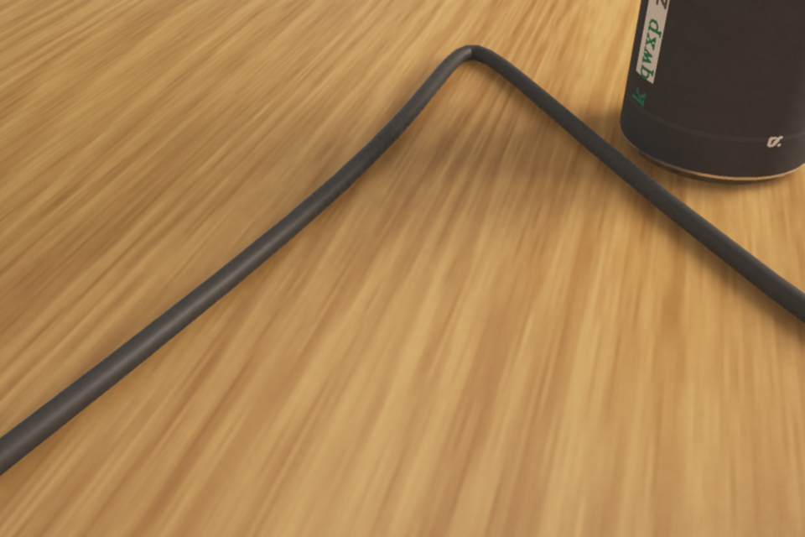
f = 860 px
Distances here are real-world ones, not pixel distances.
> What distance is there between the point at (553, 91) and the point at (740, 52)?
About 98 millimeters apart.
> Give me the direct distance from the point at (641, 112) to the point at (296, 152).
~119 millimeters
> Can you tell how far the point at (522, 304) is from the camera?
About 233 millimeters.
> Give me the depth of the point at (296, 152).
The depth is 301 millimeters.
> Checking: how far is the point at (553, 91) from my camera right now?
I'd say 346 millimeters.
